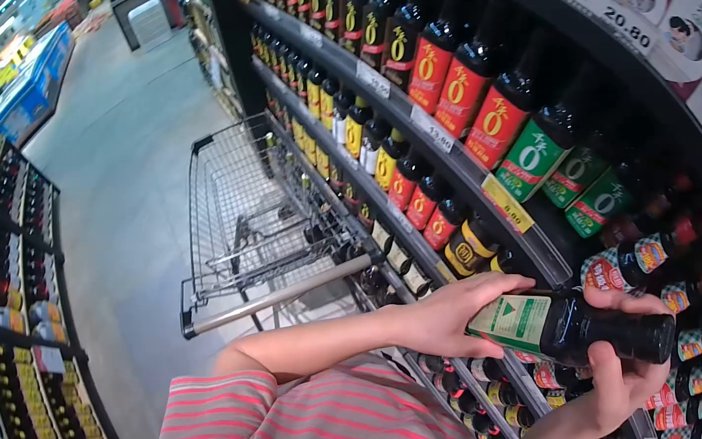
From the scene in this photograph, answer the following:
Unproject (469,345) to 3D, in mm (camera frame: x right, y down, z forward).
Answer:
(123, 127, 274)

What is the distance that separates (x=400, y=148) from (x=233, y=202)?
31.80 inches

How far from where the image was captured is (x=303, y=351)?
0.304 meters

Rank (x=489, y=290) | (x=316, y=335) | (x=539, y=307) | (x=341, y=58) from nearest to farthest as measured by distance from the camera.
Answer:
(x=539, y=307) < (x=489, y=290) < (x=316, y=335) < (x=341, y=58)

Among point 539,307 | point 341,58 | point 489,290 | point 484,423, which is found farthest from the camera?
point 484,423

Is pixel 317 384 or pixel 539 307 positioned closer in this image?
pixel 539 307

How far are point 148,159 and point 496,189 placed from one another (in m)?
2.260

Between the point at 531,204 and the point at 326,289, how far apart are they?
3.782 feet

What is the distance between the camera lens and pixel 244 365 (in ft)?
0.976

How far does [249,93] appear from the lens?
117.1 cm

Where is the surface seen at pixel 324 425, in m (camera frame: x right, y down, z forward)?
(-0.023, 0.173, 0.212)

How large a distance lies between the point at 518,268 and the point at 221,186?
1131 millimetres

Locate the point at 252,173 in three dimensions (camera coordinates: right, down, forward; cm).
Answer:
(-41.2, -20.0, 121.9)

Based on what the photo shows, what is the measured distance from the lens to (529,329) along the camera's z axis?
210 millimetres

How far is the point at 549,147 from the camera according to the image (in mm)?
289

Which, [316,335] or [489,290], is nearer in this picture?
[489,290]

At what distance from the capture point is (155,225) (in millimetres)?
1582

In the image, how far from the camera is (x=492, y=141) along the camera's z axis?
0.365 meters

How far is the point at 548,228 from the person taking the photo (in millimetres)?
406

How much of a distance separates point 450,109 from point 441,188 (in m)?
0.182

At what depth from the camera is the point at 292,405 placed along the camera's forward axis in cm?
23.7

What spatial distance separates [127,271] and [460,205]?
189.1 cm

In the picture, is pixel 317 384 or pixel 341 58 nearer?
pixel 317 384
